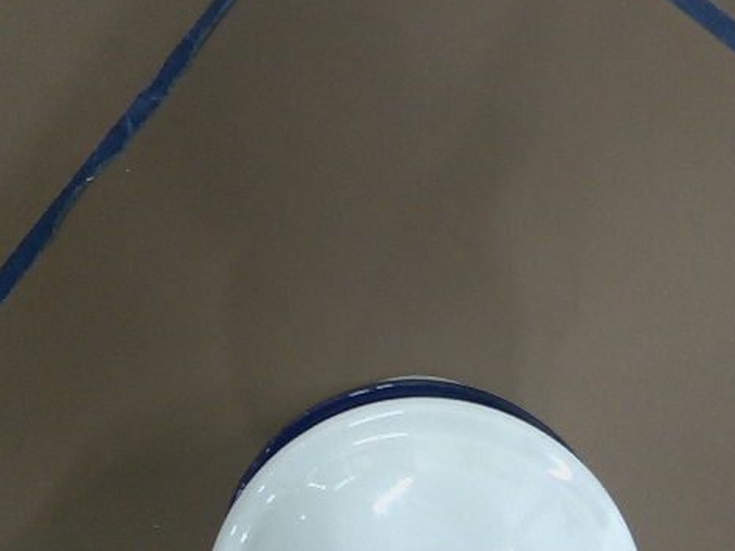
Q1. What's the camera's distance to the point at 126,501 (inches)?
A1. 11.6

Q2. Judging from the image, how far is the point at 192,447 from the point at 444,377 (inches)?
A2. 4.2

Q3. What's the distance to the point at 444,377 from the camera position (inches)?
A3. 11.4

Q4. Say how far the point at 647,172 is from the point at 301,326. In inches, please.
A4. 5.9

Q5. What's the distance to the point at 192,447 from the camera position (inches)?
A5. 11.6

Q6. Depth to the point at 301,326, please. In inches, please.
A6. 11.6

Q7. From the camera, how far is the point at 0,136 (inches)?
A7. 12.1

